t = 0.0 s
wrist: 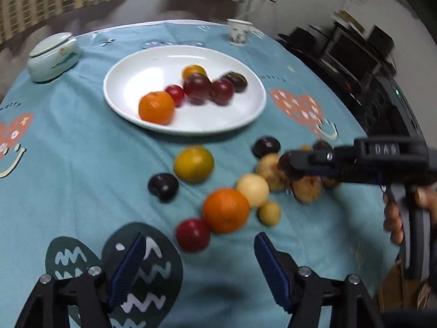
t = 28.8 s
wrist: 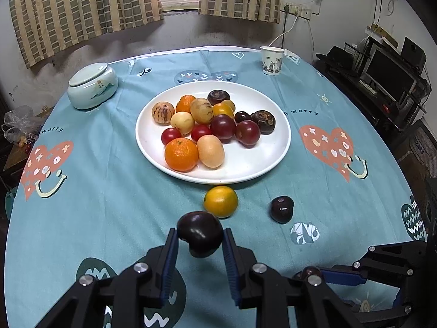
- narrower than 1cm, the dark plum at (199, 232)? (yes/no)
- no
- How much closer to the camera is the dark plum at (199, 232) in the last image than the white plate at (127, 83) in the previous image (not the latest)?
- 14.4cm
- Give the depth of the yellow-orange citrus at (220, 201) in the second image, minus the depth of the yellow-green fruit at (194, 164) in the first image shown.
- 3.0cm
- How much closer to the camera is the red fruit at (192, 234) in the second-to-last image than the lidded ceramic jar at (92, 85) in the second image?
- 16.4cm
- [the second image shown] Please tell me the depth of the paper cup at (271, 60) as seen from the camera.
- 40.1cm
